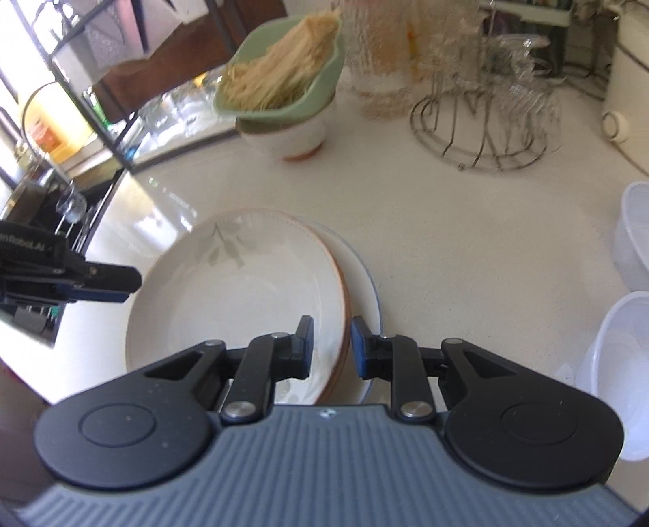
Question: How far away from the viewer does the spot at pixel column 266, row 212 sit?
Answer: I'd estimate 232 millimeters.

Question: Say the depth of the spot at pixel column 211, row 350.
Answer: Depth: 82 millimeters.

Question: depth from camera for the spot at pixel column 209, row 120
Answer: The depth is 441 millimeters.

